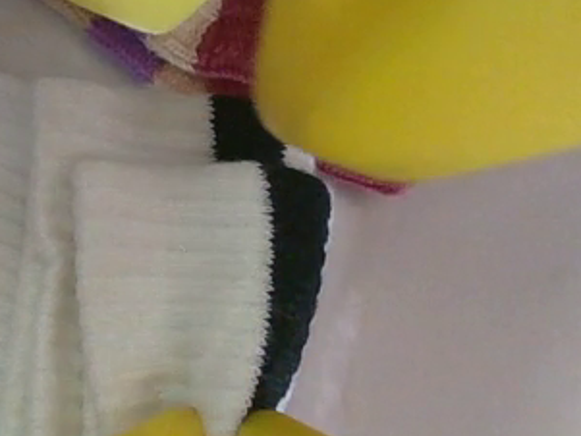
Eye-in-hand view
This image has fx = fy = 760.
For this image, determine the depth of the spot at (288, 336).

95 millimetres

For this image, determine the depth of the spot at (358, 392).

131 millimetres

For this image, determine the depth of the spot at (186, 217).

97 millimetres

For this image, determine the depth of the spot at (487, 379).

146 millimetres

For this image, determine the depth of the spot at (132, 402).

92 millimetres

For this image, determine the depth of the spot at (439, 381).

141 millimetres

